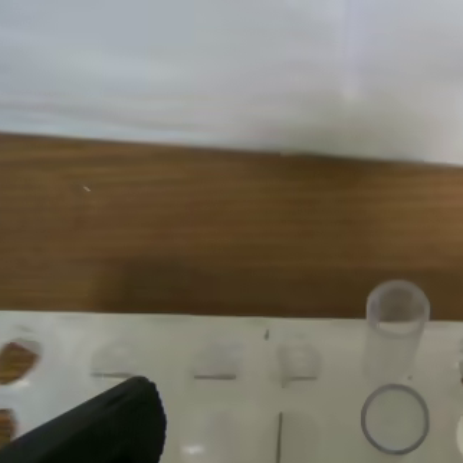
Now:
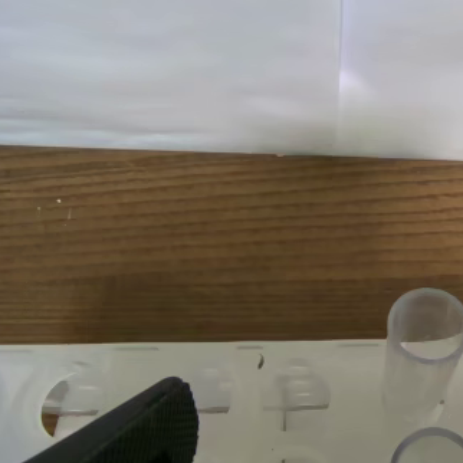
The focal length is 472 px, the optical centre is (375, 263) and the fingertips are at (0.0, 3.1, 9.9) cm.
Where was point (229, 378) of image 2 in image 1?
[239, 347]
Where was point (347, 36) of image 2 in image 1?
[351, 54]
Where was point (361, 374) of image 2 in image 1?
[347, 347]
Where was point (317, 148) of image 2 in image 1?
[319, 149]
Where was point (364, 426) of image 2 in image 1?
[346, 387]
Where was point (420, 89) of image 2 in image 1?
[414, 102]
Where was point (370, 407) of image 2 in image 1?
[354, 376]
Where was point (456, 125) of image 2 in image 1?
[446, 135]
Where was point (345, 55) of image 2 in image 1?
[349, 70]
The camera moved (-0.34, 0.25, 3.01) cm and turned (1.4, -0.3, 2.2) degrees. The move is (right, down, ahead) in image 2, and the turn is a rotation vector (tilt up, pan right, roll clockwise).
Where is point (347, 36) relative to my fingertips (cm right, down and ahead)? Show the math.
In image 1: (351, 54)
Lens distortion: small
Without the rotation = (351, 54) rotated by (-1.4, 0.3, -2.2) degrees = (346, 69)
Disparity in y = 69 - 36 = 33 px
Pixels from centre = 69 - 263 = -194 px
Depth = (focal length * move down - pixels from centre * move ahead) / disparity = (472 * 0.25 - (-194) * 3.01) / 33 = (118 - (-583.94)) / 33 = 701.94 / 33 = 21.3 cm
Right of the camera = (x - centre x) * depth / focal length = (347 - 375) * 21.3 / 472 = -1.3 cm
Down from the camera = (y - centre y) * depth / focal length = (36 - 263) * 21.3 / 472 = -10.2 cm
From the fingertips = (right, down, depth) - fingertips = (-1.3, -10.2, 21.3) - (0.0, 3.1, 9.9) = (-1.3, -13.3, 11.4) cm
Would the fingertips close on that exact spot? no
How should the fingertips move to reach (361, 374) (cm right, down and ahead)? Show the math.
In image 1: (347, 347)
Lens distortion: small
Without the rotation = (347, 347) rotated by (-1.4, 0.3, -2.2) degrees = (353, 360)
Disparity in y = 360 - 374 = -14 px
Pixels from centre = 360 - 263 = 97 px
Depth = (focal length * move down - pixels from centre * move ahead) / disparity = (472 * 0.25 - 97 * 3.01) / (-14) = (118 - 291.97) / (-14) = -173.97 / (-14) = 12.4 cm
Right of the camera = (x - centre x) * depth / focal length = (361 - 375) * 12.4 / 472 = -0.4 cm
Down from the camera = (y - centre y) * depth / focal length = (374 - 263) * 12.4 / 472 = 2.9 cm
From the fingertips = (right, down, depth) - fingertips = (-0.4, 2.9, 12.4) - (0.0, 3.1, 9.9) = (-0.4, -0.2, 2.5) cm
Would the fingertips close on that exact spot? no
